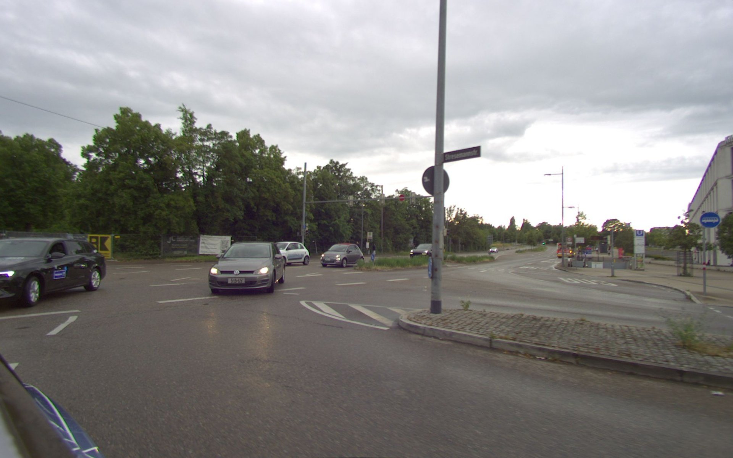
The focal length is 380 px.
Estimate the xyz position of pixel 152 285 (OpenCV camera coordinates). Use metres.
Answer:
(-6.46, 1.73, 11.78)

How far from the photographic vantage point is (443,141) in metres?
7.34

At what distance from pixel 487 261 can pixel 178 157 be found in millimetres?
33844

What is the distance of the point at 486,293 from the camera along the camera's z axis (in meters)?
11.8

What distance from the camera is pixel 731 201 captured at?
4723 centimetres

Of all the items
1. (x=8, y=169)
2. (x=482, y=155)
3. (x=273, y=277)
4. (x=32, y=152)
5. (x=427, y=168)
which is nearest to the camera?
(x=482, y=155)

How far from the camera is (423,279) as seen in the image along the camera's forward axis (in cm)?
1652

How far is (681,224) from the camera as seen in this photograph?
91.9 ft

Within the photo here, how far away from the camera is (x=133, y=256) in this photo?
99.8 ft

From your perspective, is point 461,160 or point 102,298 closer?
point 461,160

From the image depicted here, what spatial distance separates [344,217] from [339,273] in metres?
34.2

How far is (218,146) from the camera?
112 feet

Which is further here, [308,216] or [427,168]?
[308,216]

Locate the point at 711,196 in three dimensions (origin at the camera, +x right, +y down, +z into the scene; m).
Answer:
(54.03, -4.67, 58.61)

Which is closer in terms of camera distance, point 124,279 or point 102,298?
point 102,298

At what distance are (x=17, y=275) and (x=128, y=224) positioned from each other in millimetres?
30412

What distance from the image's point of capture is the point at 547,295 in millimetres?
12039

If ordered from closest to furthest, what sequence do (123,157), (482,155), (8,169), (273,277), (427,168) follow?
1. (482,155)
2. (427,168)
3. (273,277)
4. (123,157)
5. (8,169)

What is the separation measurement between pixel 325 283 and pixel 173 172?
27.8 meters

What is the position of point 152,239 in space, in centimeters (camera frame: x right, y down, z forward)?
(-1756, 101, 3217)

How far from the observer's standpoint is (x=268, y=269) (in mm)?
11712

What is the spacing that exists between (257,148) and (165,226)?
13880 mm

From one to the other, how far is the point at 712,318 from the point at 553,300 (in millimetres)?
3300
